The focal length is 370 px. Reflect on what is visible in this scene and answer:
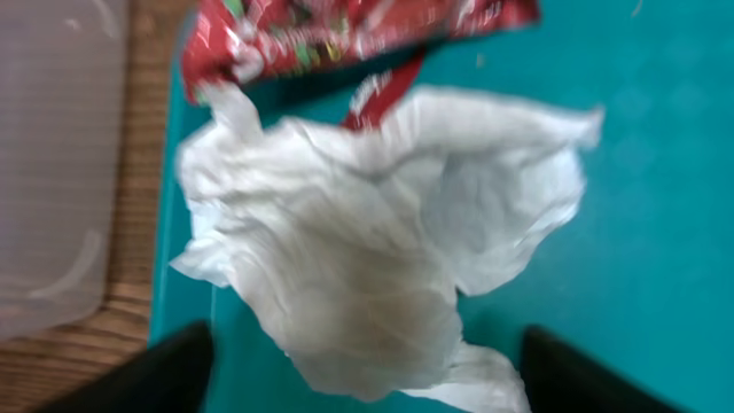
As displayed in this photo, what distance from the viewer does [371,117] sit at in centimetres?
14.5

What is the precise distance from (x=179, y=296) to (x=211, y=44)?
0.093 m

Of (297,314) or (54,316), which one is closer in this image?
(297,314)

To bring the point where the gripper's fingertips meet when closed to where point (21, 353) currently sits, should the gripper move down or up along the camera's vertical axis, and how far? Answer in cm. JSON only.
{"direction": "down", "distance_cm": 3.1}

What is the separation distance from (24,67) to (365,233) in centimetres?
12.4

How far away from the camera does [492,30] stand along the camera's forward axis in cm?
14.2

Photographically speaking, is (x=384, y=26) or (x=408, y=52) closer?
(x=384, y=26)

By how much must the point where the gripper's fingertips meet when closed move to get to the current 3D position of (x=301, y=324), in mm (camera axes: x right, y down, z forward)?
(-19, 1, 16)

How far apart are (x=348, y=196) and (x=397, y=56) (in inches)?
2.88

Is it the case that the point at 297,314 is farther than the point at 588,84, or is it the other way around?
the point at 588,84

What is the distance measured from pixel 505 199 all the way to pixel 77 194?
0.155 m

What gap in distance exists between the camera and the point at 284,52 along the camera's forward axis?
0.365ft

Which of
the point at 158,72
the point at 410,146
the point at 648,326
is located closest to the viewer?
the point at 410,146

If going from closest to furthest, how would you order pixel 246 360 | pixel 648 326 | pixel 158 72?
pixel 648 326 < pixel 246 360 < pixel 158 72

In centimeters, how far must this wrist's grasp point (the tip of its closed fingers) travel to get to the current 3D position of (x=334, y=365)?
2.6

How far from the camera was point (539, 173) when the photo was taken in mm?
110

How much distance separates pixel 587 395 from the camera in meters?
0.067

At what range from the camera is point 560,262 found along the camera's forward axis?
0.427ft

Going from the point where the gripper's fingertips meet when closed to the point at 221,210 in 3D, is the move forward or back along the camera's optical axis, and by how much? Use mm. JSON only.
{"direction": "forward", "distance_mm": 18}

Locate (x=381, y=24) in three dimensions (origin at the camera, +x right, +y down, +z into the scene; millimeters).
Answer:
(4, -61, 124)

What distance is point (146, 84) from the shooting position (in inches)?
6.78

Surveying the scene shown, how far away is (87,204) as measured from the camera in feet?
0.476

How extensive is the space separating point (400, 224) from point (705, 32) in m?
0.132

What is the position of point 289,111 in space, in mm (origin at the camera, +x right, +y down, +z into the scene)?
(-33, -40, 155)

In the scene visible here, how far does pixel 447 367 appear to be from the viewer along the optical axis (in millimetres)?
121

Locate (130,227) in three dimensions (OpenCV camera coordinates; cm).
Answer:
(-10.5, 0.9, 16.3)

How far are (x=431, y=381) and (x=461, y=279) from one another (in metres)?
0.034
